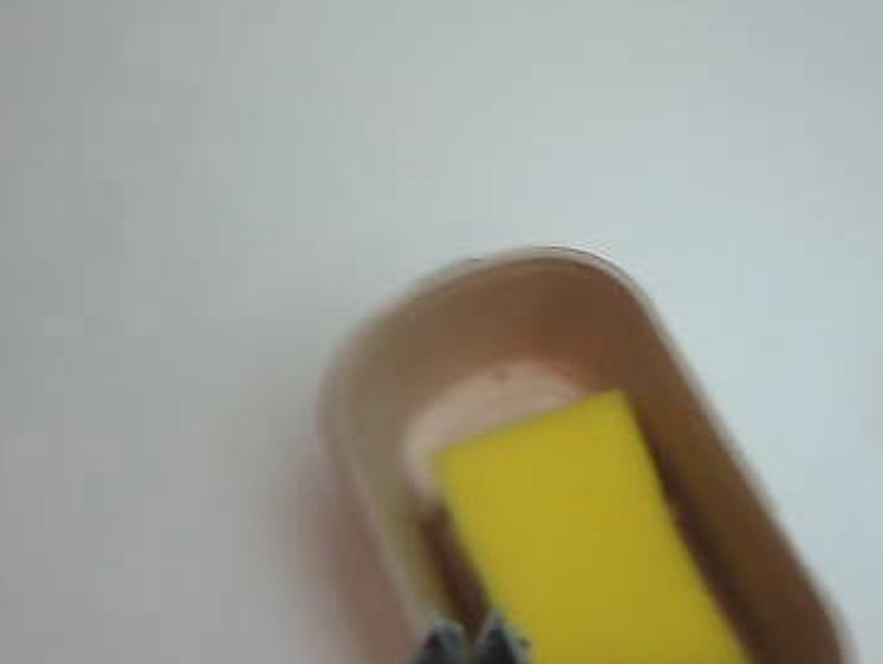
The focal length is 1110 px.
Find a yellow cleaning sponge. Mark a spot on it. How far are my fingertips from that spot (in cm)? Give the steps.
Where the fingertips would meet: at (461, 648), depth ≈ 9.6 cm
Yellow cleaning sponge: at (554, 499), depth ≈ 34.1 cm
Forward = object depth − fingertip depth = 34.1 − 9.6 = 24.5 cm
Right of the fingertips ≈ 0.6 cm
Down from the fingertips ≈ 5.0 cm
Total distance = √(forward² + right² + down²) = √(24.5² + 0.6² + 5.0²) = 25.0 cm
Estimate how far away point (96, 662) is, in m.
0.361
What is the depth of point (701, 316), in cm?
41.0
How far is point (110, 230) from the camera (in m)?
0.447
